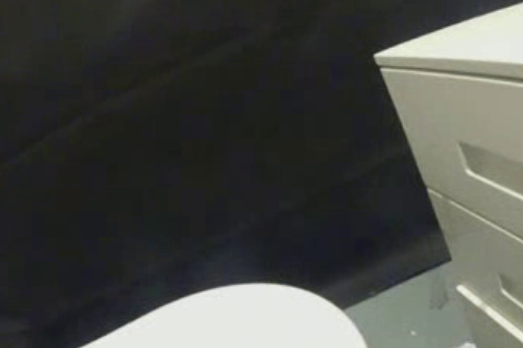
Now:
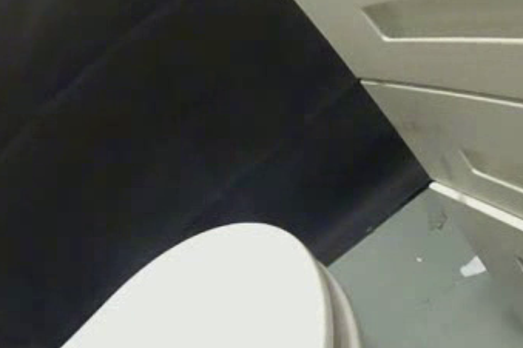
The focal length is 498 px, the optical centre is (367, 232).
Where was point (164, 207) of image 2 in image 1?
[194, 224]
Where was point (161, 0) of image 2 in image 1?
[245, 31]
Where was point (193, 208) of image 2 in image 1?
[221, 233]
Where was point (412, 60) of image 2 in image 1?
[482, 196]
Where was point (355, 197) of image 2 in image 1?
[372, 257]
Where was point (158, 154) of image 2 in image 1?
[199, 175]
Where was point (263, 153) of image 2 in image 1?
[297, 196]
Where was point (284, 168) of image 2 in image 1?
[312, 214]
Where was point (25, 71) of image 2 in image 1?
[98, 65]
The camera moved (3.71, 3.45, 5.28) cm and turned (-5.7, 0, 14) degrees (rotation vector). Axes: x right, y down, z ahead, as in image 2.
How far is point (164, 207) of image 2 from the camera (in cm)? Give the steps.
Match in image 1: (194, 224)
Lens distortion: too large to triangulate
Estimated depth ≈ 100.9 cm
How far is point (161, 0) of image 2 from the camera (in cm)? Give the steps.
Match in image 1: (245, 31)
Lens distortion: too large to triangulate
Estimated depth ≈ 75.9 cm
